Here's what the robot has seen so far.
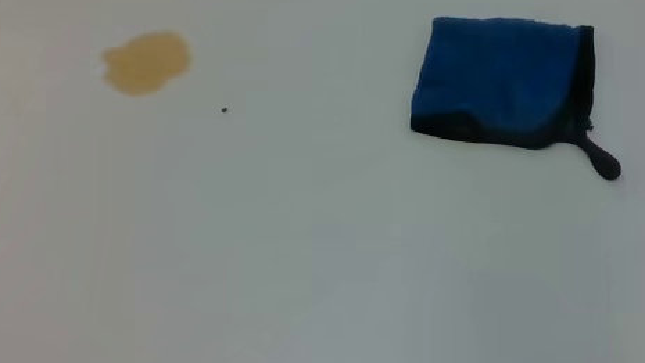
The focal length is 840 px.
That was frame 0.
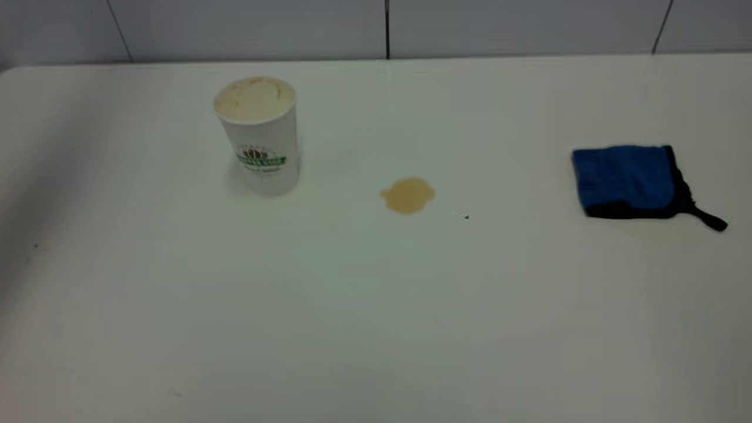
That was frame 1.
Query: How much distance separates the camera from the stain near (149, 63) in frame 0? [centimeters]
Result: Roughly 62.1 centimetres
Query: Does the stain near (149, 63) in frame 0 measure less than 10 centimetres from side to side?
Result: Yes
